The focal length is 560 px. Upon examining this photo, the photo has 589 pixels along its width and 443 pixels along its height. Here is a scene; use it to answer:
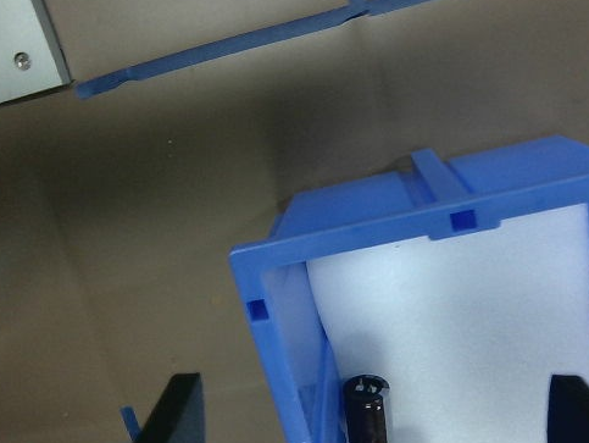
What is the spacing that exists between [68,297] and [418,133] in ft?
0.895

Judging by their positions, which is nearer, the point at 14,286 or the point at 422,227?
the point at 422,227

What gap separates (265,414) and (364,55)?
26.8cm

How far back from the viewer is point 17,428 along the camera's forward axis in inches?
17.84

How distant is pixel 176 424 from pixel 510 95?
301mm

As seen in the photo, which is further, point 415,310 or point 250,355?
point 250,355

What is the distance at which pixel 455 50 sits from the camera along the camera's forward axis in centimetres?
34.2

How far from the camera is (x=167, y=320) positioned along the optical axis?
413mm

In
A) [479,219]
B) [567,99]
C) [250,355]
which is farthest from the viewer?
[250,355]

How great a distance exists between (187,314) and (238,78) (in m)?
0.170

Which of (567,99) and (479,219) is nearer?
(479,219)

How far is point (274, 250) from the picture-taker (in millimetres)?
240

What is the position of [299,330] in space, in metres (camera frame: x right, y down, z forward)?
(0.003, 0.057, 0.298)

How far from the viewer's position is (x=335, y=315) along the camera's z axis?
367mm

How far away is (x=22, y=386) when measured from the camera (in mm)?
442

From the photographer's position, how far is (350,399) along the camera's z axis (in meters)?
0.357

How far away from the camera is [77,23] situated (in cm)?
36.1

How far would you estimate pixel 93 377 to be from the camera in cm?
43.3

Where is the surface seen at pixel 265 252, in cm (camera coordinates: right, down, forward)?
(-1.2, 1.3, 24.0)

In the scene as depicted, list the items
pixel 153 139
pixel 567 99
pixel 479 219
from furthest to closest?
pixel 153 139, pixel 567 99, pixel 479 219

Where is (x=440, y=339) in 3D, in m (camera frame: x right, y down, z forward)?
(0.095, 0.077, 0.365)

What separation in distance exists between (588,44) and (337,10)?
154 millimetres

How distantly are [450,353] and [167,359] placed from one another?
203 millimetres
